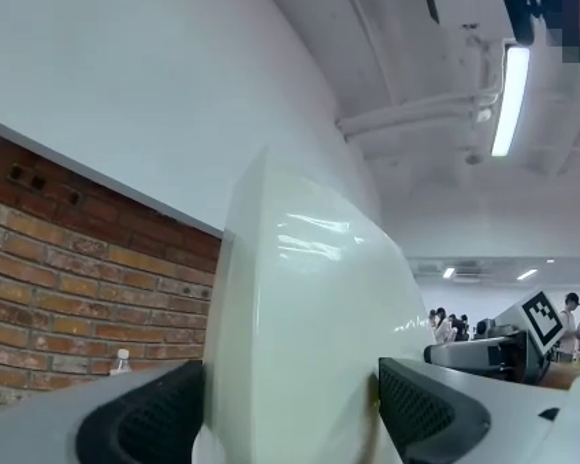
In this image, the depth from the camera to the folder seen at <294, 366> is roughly 2.3 in.
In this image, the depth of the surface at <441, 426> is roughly 1.3 in.
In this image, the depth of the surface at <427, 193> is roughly 115.3 in.
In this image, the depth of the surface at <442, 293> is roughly 191.3 in.
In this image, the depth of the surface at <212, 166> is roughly 27.2 in.
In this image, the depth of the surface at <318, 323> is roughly 2.9 in.
